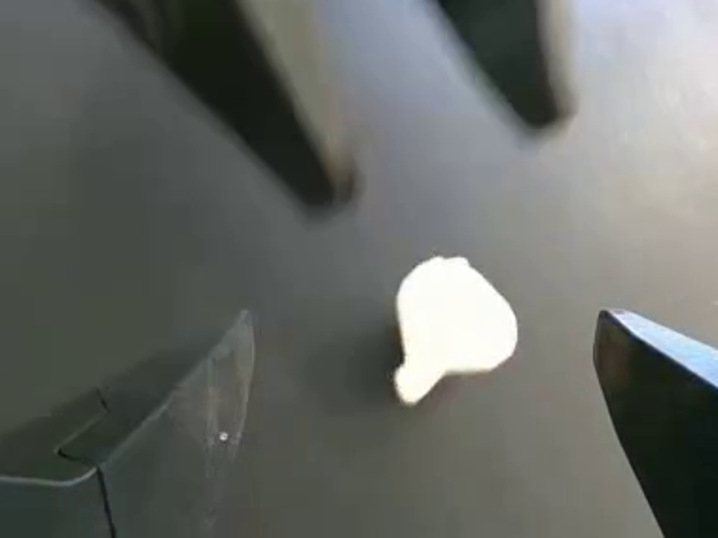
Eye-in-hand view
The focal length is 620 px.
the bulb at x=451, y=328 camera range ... 16.7 centimetres.
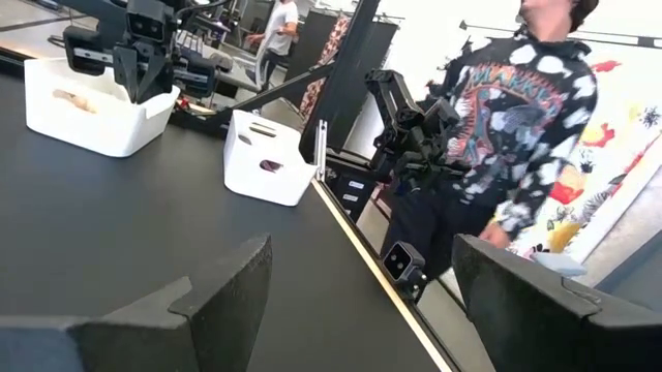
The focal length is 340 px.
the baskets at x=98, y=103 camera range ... 42.1 centimetres.
